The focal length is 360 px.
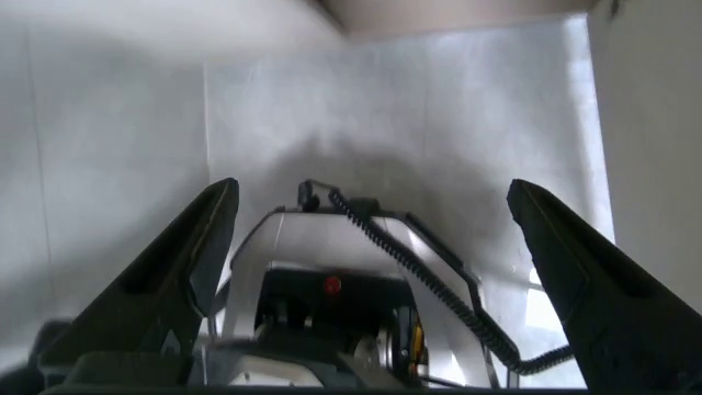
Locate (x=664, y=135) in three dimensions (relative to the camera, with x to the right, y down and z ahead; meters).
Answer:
(0.348, -0.070, 0.393)

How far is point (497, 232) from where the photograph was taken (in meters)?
0.771

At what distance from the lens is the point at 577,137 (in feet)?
2.292

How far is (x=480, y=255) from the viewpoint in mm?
790

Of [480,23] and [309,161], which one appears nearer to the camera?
[480,23]

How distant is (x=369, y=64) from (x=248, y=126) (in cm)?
34.2

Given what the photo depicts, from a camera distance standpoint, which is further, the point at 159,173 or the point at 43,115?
the point at 159,173

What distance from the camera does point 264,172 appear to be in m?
0.922

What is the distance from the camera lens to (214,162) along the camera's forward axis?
0.959 meters

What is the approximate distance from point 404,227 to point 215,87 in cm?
62.4

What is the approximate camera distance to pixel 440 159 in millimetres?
785

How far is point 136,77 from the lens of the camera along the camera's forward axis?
73.9cm

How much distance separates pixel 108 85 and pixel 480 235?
82.2 cm

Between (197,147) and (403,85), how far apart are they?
1.779 feet

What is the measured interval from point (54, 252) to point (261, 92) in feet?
1.748

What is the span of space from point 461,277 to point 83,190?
28.00 inches

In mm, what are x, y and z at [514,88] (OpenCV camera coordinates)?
(332, -223, 719)

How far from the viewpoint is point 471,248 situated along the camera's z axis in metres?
0.794

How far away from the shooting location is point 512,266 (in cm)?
77.4

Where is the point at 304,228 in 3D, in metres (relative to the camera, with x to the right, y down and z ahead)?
(-0.087, 0.057, 0.666)
